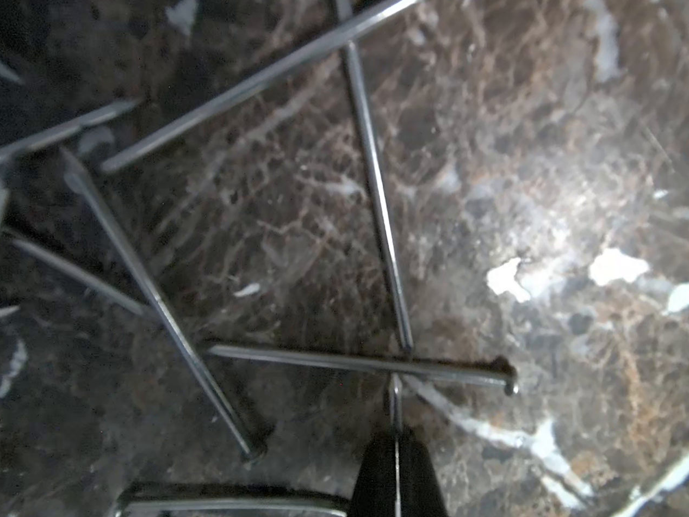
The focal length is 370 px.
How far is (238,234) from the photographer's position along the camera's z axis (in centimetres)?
8.3

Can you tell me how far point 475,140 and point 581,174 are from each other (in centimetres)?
2.4

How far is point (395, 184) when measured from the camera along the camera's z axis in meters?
0.07

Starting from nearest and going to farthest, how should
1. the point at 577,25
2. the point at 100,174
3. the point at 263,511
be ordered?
the point at 577,25 < the point at 100,174 < the point at 263,511

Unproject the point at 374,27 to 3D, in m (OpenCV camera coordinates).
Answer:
(0.006, -0.040, 0.067)

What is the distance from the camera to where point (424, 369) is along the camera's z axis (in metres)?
0.09

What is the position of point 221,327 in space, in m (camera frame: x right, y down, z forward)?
(-0.027, 0.015, 0.091)

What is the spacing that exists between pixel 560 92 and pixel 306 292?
0.216 feet

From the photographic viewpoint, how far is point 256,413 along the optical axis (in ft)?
0.32

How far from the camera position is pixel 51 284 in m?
0.09

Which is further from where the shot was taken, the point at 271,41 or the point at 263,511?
the point at 263,511

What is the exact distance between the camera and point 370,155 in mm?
73

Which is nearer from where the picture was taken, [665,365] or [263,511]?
[665,365]

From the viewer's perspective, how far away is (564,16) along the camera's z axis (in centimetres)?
6.2

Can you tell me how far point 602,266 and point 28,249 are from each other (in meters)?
0.12

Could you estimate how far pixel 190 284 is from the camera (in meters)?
0.09

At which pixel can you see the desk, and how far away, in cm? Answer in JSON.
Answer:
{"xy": [652, 133], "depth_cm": 6.5}
